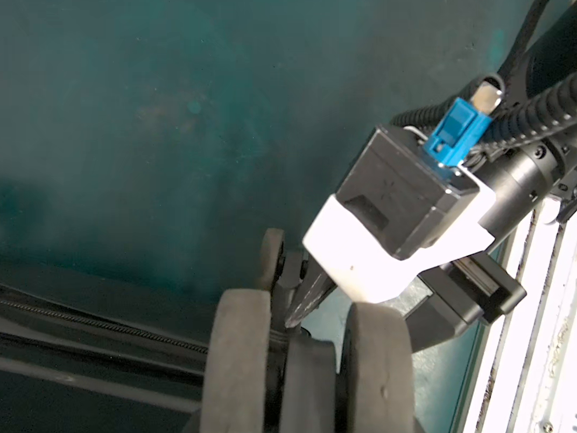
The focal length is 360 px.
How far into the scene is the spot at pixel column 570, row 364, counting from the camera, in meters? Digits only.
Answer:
0.342
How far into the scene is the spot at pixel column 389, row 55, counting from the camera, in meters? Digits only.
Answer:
0.374
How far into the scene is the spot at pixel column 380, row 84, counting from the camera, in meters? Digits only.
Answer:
0.371
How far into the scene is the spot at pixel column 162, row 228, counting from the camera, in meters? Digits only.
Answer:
0.355
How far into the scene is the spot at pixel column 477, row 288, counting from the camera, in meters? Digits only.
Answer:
0.178
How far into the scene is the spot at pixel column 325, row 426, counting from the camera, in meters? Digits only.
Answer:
0.074
